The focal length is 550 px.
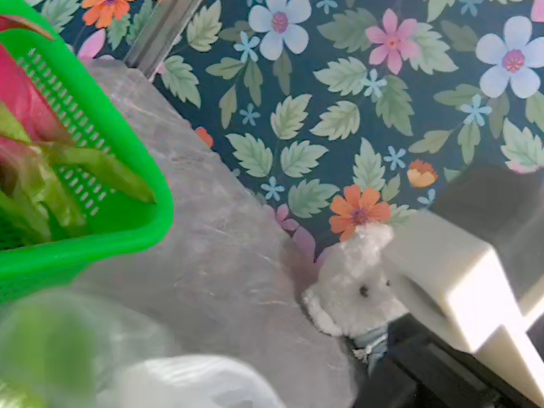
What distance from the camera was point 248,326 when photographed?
55.1 centimetres

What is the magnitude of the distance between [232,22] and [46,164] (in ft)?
1.46

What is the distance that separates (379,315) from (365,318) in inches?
0.69

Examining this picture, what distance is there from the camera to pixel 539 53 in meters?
0.64

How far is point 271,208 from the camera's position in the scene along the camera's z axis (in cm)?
82.3

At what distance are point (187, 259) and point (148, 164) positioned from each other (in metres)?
0.15

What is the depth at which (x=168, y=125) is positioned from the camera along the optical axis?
725 millimetres

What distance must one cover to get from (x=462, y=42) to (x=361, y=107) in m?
0.15

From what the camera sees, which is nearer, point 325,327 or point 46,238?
point 46,238

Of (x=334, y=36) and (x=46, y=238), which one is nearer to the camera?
(x=46, y=238)

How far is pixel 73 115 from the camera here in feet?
1.48

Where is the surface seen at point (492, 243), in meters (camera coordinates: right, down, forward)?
(0.058, 0.010, 0.137)

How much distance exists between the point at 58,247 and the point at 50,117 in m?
0.16

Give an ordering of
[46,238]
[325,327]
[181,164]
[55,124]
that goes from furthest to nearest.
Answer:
[181,164] → [325,327] → [55,124] → [46,238]

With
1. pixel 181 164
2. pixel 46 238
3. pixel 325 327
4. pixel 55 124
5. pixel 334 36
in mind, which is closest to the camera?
pixel 46 238

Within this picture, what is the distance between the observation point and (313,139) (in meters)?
0.77

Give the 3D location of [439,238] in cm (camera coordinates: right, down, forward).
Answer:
(4.6, 0.9, 14.4)

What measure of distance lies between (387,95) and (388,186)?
114 mm

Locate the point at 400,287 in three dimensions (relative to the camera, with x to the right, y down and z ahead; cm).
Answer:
(4.0, 2.4, 16.3)

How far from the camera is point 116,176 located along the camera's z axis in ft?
1.36

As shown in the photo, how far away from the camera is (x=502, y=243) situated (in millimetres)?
138

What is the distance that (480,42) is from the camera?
2.172 ft

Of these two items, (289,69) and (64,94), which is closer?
(64,94)
